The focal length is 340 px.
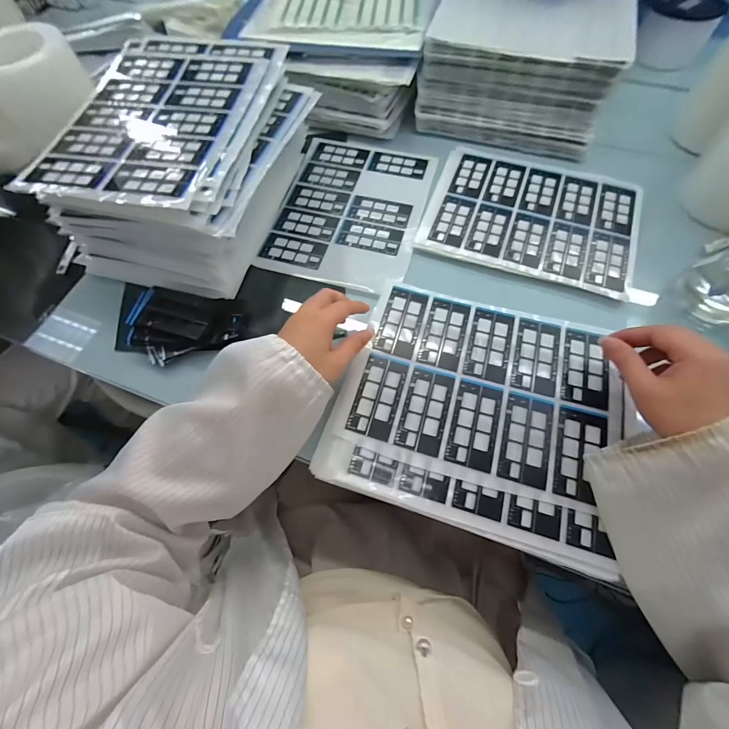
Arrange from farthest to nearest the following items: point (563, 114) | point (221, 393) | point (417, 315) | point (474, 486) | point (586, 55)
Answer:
point (563, 114), point (586, 55), point (417, 315), point (474, 486), point (221, 393)

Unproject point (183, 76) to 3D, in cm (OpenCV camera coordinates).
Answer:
(-23.2, -36.8, 43.6)

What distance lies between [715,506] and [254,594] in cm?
37.4

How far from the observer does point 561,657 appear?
31.3 centimetres

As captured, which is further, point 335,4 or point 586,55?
point 335,4

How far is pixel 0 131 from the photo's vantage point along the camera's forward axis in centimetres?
47.2

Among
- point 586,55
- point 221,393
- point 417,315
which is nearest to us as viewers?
point 221,393

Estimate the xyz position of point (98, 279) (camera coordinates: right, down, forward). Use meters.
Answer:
(-0.350, -0.112, 0.449)

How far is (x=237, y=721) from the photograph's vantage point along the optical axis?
17.8 cm

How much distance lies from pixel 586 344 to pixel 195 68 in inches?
23.23

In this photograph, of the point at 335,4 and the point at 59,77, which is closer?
the point at 59,77

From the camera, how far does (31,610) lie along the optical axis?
196 mm

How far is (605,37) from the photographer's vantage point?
453mm

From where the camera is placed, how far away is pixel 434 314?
0.399 metres

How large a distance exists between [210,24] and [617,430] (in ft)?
2.886

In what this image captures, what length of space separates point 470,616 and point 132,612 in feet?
1.040

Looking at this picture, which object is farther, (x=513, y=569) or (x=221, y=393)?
(x=513, y=569)

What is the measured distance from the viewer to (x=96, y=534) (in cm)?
25.9

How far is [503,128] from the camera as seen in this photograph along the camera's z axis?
0.520 metres

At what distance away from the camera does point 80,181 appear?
357 mm

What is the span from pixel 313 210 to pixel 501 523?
459 millimetres

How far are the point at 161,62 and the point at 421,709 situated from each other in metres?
0.732

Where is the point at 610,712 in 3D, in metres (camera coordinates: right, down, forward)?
(0.192, 0.272, 0.266)
